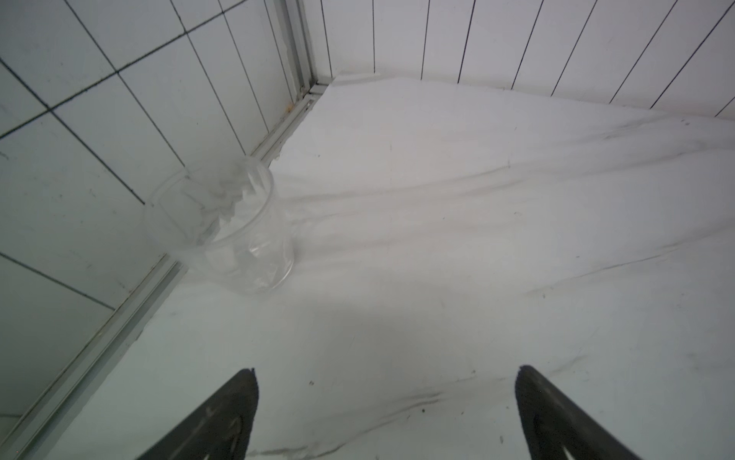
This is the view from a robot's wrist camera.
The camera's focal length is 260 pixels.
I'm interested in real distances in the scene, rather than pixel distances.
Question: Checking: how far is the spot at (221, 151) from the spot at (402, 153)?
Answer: 0.25 m.

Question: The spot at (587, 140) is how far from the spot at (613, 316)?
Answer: 0.25 m.

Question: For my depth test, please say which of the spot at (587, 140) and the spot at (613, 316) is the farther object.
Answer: The spot at (587, 140).

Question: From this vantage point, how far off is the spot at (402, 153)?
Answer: 0.33 m.

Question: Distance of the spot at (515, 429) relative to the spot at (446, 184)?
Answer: 0.21 m.

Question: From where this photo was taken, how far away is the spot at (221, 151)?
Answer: 0.35 m.

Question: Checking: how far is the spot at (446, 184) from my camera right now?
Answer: 0.30 m.

